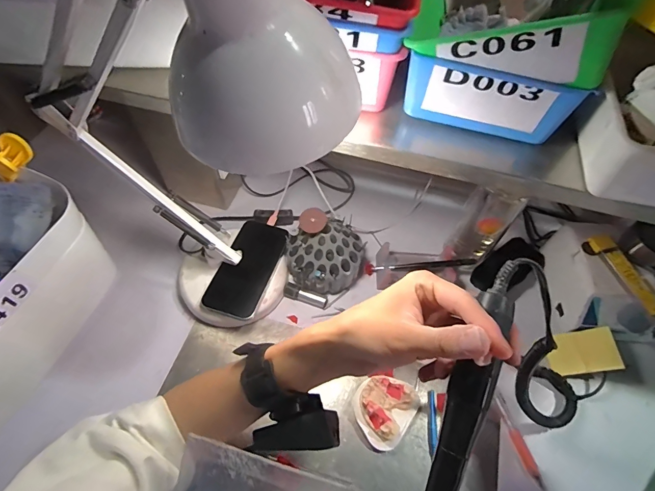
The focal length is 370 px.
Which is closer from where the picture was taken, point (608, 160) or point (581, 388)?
point (608, 160)

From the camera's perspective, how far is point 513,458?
41.0cm

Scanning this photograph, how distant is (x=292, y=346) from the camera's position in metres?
0.295

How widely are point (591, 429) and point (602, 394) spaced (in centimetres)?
4.9

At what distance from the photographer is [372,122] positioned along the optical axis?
367mm

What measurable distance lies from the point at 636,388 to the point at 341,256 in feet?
1.337

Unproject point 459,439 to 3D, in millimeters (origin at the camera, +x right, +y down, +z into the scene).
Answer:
(81, 119, 226)

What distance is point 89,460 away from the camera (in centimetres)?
30.9

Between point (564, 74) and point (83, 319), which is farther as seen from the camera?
point (83, 319)

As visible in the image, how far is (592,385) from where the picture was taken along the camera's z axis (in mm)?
455

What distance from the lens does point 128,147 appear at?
699 mm

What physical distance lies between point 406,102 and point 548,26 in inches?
4.71

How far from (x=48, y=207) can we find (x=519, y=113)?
1.644 ft

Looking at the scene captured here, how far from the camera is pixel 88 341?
1.532ft

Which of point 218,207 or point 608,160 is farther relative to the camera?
point 218,207

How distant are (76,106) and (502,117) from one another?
38.2 cm

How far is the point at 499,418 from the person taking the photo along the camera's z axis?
43.7 centimetres

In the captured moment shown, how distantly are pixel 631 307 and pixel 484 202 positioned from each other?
0.691 ft

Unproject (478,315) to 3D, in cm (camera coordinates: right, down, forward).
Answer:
(9.4, 4.4, 23.0)

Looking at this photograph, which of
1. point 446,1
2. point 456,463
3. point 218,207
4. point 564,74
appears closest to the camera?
point 456,463

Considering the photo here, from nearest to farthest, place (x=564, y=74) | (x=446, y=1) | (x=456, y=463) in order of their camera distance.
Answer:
(x=456, y=463), (x=564, y=74), (x=446, y=1)

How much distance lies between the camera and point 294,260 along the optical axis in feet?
1.620

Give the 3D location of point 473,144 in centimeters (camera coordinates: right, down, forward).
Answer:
(14.2, -9.8, 36.1)
